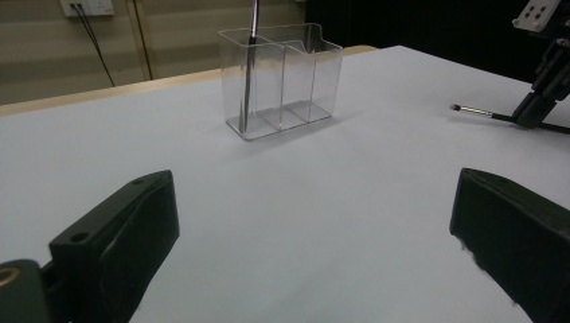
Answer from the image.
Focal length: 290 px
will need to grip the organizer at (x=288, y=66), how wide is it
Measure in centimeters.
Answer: Approx. 13.1 centimeters.
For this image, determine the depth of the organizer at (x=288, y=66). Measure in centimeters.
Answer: Approx. 29.1 centimeters.
